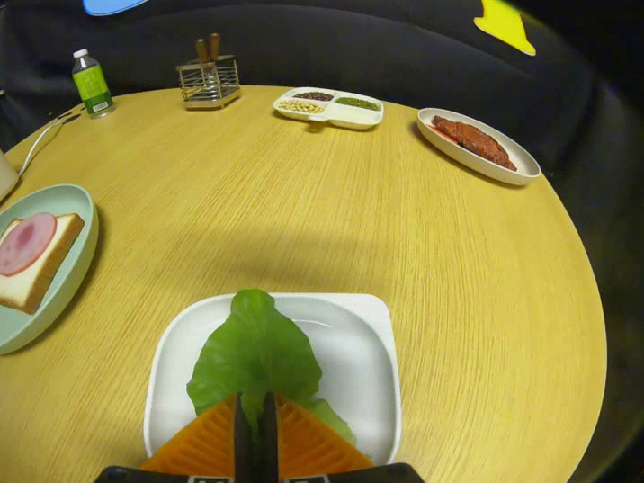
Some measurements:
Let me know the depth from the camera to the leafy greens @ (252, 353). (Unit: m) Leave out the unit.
0.138

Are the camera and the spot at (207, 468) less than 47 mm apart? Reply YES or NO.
NO

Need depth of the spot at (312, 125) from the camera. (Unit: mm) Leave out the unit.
374

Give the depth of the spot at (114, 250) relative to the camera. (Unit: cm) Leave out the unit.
19.3

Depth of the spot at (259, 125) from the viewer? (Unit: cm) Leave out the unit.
36.7

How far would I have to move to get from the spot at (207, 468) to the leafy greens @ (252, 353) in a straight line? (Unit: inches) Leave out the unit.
3.1

